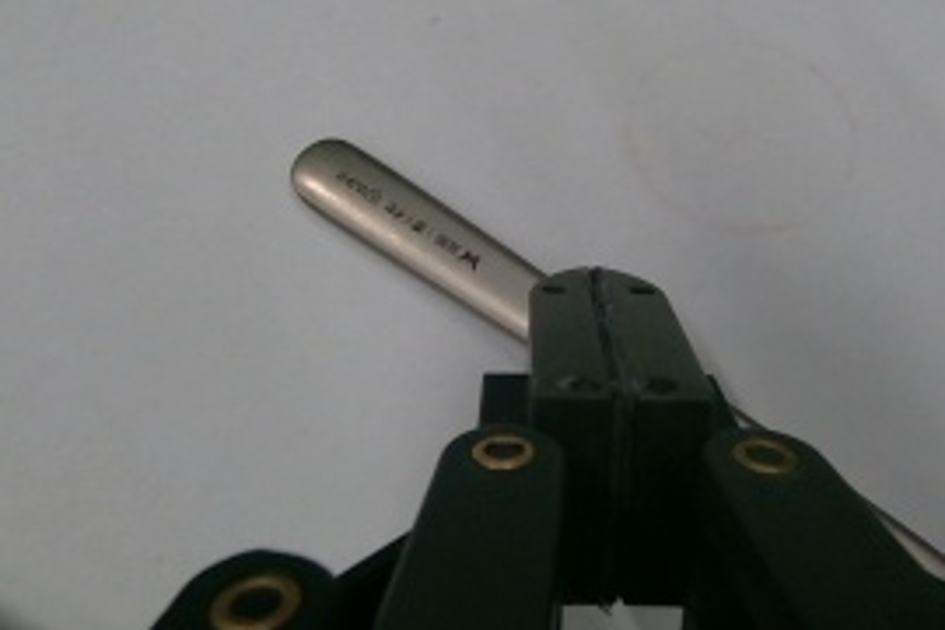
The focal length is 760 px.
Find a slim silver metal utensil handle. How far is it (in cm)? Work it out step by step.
Position in the image: (397, 218)
Edges: (403, 261), (438, 204)
Apparent size = √((438 - 403)² + (261 - 204)²) = 67 px
Actual size ≈ 1.1 cm
Distance = focal length × actual size / apparent size = 760 × 1.1 / 67 = 12.5 cm
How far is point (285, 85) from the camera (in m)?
0.142
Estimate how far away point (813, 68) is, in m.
0.136
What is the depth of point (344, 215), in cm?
13.0
